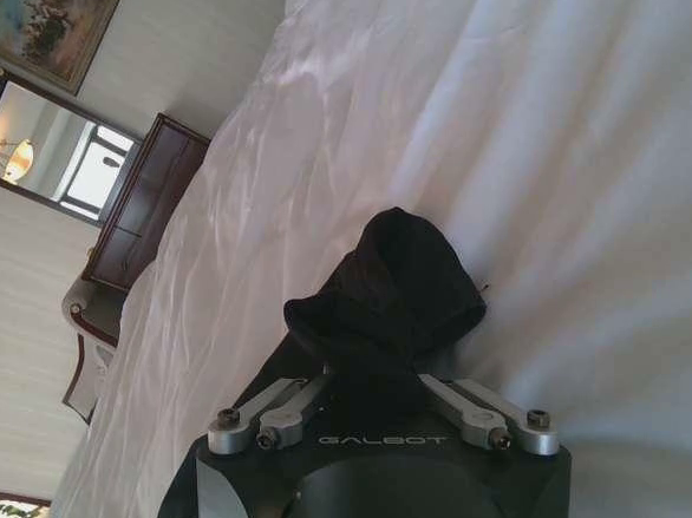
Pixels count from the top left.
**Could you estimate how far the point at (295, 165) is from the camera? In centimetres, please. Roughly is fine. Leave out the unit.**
50

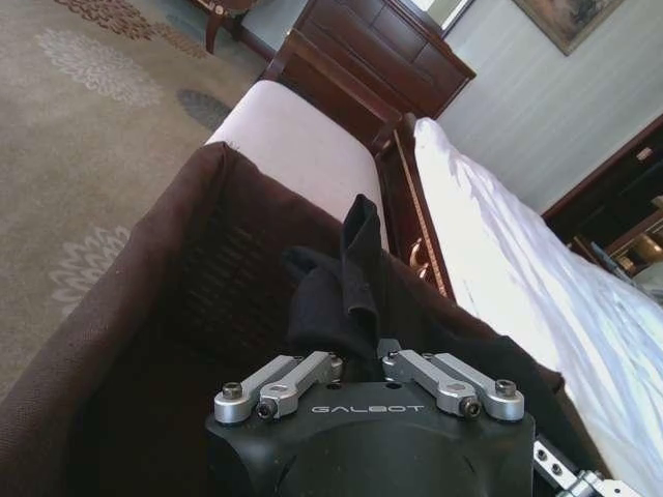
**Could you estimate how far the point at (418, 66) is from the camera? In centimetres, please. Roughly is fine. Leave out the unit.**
272

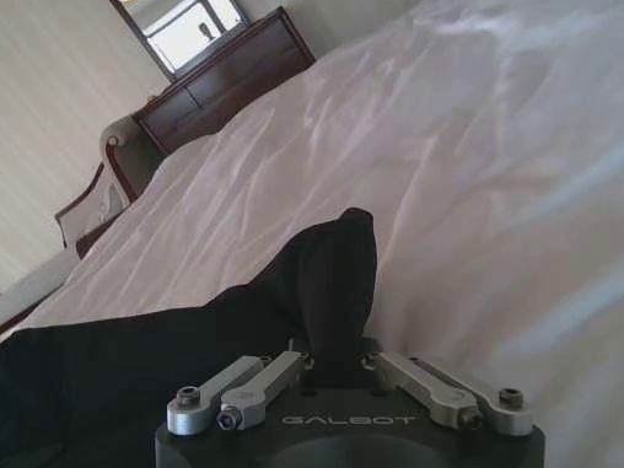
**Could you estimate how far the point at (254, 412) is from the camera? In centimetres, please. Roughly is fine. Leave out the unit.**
13

